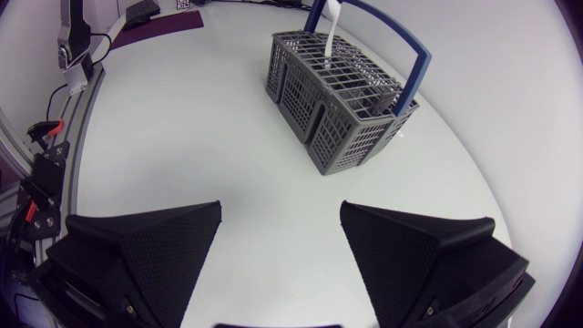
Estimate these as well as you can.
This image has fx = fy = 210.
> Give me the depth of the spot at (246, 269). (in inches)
around 8.1 inches
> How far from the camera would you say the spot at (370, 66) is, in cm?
around 29.6 centimeters
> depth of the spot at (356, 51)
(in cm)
around 32.3 centimeters
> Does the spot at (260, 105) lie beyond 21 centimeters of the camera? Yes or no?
yes
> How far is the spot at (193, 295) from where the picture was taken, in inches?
around 6.9 inches
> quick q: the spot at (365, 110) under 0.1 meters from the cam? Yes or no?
no
